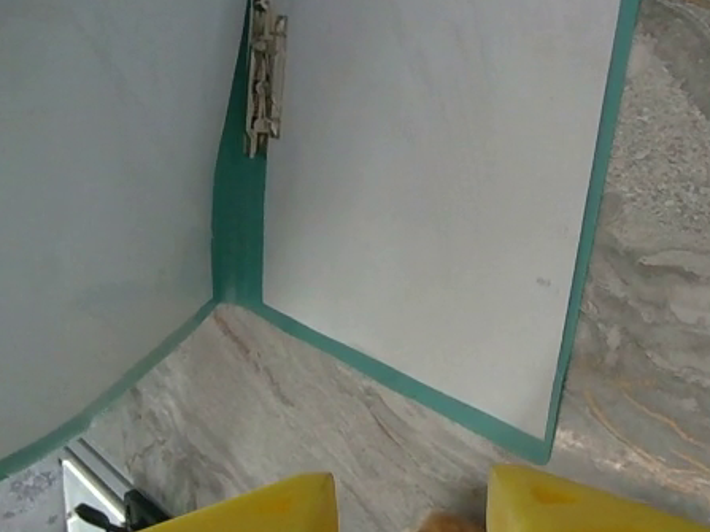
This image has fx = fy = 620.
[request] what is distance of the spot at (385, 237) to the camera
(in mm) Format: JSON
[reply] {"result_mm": 324}
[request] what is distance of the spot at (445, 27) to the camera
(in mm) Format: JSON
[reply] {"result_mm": 276}
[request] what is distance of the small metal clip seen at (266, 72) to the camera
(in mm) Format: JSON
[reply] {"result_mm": 378}
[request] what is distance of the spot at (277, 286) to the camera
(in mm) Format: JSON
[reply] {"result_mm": 401}
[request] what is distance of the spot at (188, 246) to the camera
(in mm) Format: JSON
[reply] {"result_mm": 386}
